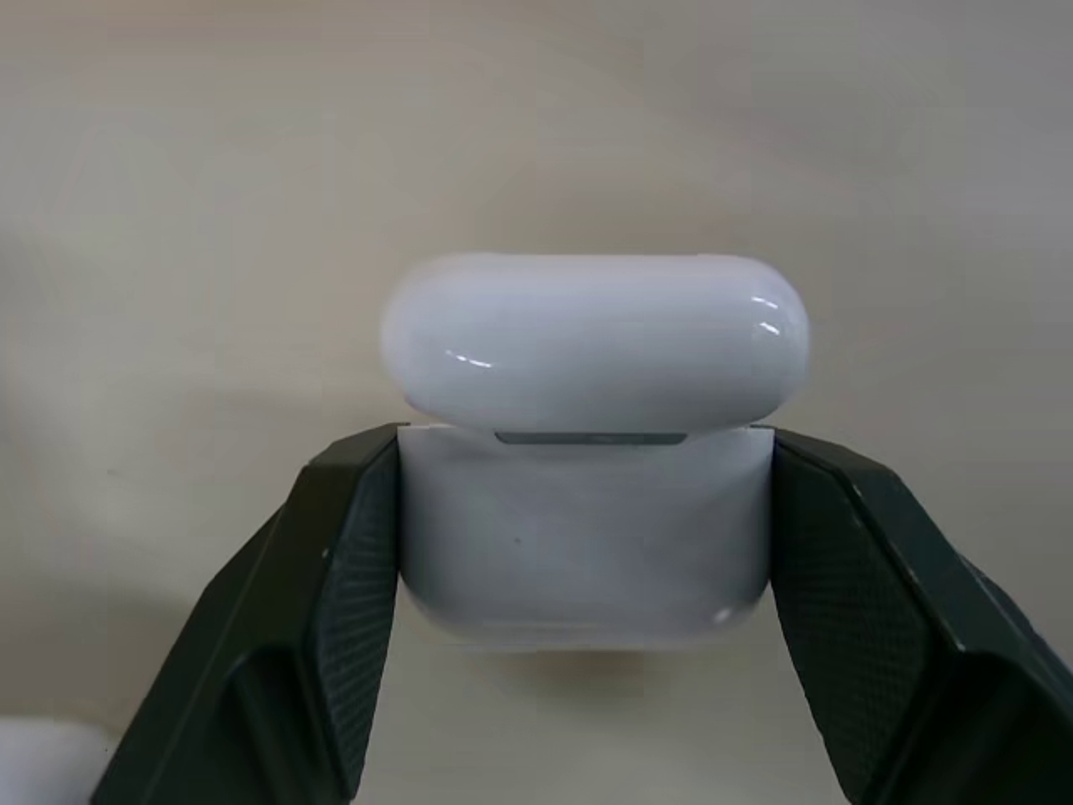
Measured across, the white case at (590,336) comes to 4.8 cm.
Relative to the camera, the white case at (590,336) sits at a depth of 7.1 cm.
